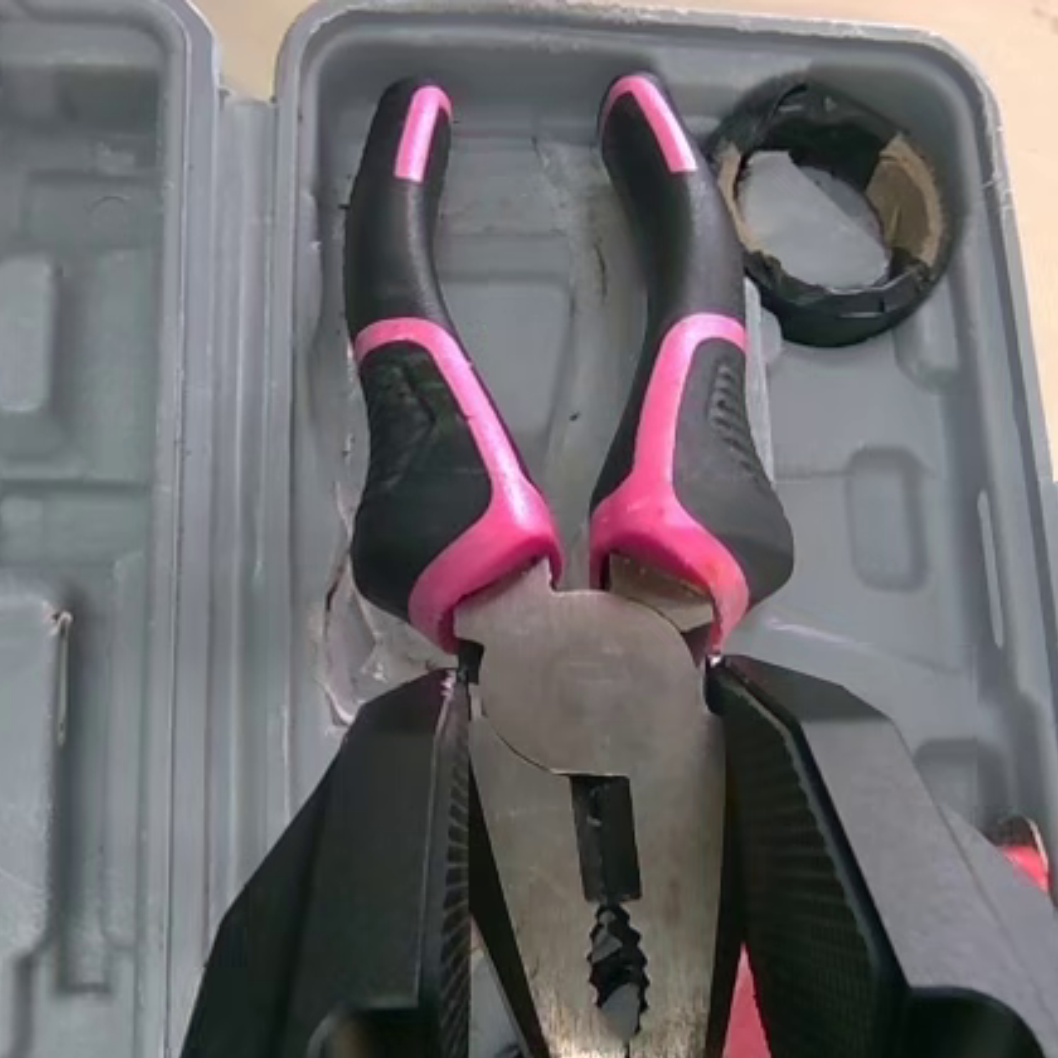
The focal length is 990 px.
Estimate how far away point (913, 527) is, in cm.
15.7
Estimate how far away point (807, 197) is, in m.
0.166
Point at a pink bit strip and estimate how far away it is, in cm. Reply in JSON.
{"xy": [507, 540], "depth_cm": 9.6}
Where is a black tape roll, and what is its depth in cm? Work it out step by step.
Position in the image: (804, 119)
Endpoints: (792, 78), (879, 333)
Apparent span = sqrt((879 - 792)^2 + (333 - 78)^2) = 269 px
Actual span ≈ 4.5 cm
Depth = focal length * actual span / apparent span = 990 * 4.5 / 269 = 16.6 cm
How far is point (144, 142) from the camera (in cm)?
15.3
